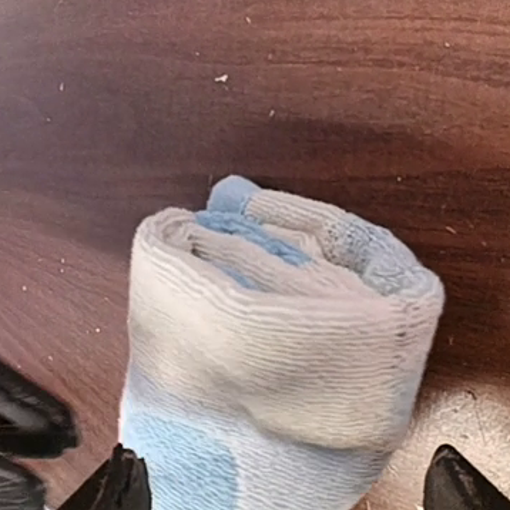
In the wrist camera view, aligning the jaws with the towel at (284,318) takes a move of 0 millimeters left and 35 millimeters up.
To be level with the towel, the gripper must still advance 10 millimeters.
